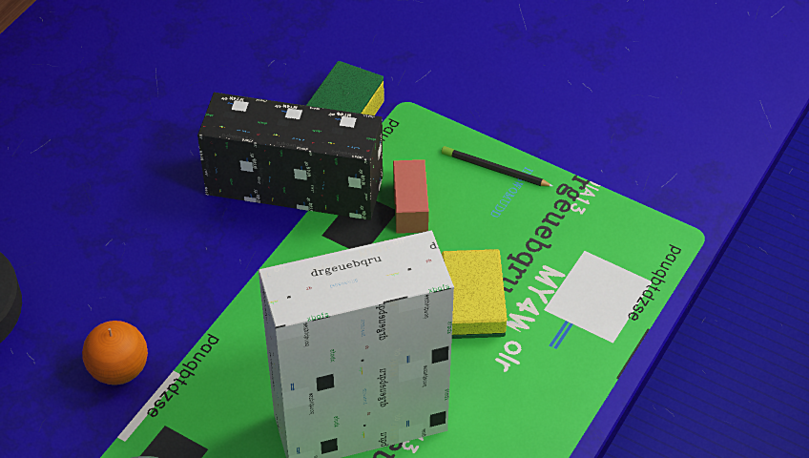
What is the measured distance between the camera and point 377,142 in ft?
5.411

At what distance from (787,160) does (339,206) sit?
46.30 inches

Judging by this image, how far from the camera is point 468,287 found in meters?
1.599

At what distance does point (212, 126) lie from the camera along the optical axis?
5.397 feet

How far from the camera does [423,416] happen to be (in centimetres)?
149.5

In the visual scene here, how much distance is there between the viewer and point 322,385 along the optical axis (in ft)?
4.624

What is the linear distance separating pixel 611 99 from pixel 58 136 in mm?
610

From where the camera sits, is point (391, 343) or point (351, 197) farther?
point (351, 197)

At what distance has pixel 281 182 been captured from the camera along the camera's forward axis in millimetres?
1671

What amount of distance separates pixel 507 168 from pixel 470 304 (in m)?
0.202

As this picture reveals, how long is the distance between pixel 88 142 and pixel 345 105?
284mm

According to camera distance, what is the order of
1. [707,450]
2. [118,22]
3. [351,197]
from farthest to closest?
[707,450] > [118,22] > [351,197]

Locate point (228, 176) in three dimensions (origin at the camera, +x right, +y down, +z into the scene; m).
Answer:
(-0.182, -0.054, 1.681)

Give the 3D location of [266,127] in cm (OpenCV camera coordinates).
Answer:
(-14.0, -10.3, 164.5)

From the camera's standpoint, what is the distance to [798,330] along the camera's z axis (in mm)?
2417

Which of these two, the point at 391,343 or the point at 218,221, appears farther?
the point at 218,221

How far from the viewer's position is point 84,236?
1.677 metres
